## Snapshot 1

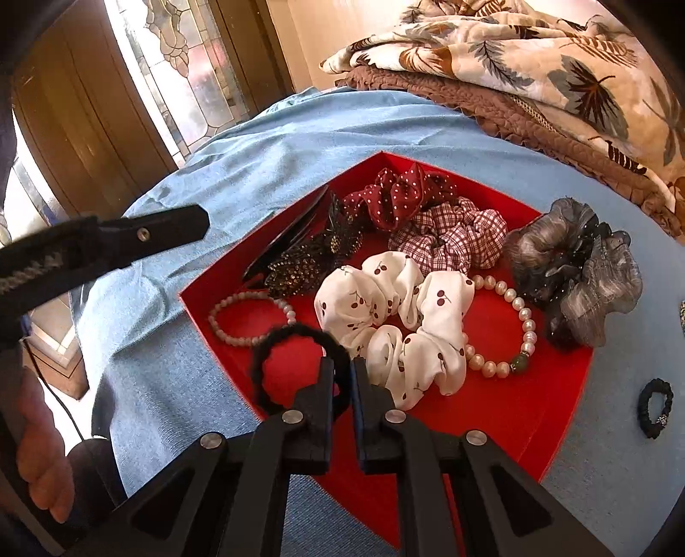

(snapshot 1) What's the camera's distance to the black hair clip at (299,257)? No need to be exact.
approx. 166 millimeters
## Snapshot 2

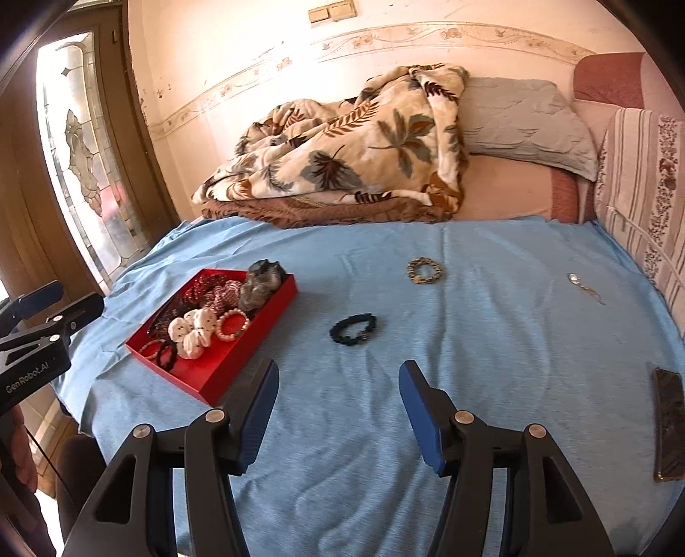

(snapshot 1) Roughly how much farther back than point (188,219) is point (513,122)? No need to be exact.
approx. 183 millimeters
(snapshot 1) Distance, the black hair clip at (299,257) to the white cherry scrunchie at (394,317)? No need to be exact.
approx. 70 millimeters
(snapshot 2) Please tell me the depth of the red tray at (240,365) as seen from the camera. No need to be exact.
approx. 315 millimeters
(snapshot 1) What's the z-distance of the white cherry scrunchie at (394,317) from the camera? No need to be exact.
approx. 150 millimeters
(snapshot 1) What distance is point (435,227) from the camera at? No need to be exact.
approx. 175 millimeters
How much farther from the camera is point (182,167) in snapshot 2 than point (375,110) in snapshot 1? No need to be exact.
703 millimeters
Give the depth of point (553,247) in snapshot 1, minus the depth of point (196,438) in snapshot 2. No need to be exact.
63 millimeters
